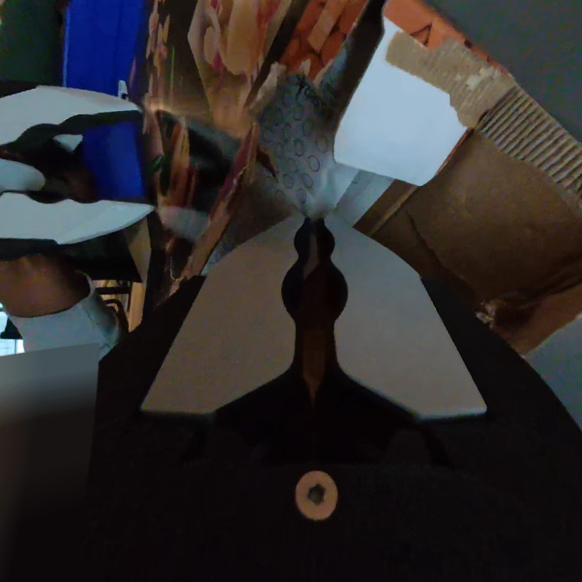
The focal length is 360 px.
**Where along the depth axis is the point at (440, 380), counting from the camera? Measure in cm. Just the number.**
7

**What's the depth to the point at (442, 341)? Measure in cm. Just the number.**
8

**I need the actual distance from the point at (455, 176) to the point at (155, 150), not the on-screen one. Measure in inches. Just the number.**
7

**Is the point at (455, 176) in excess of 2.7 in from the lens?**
Yes.

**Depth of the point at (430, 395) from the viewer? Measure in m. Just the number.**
0.07

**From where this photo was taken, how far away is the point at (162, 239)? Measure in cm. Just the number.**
21

